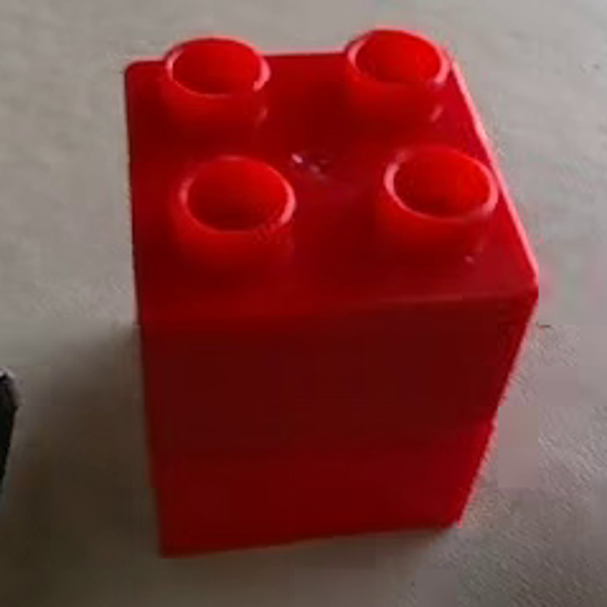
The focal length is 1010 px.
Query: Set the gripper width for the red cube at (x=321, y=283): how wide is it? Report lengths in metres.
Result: I'd estimate 0.032 m.
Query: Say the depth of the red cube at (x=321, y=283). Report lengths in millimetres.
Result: The depth is 78 mm.
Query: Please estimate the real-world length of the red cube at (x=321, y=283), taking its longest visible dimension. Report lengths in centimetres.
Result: I'd say 4.8 cm.
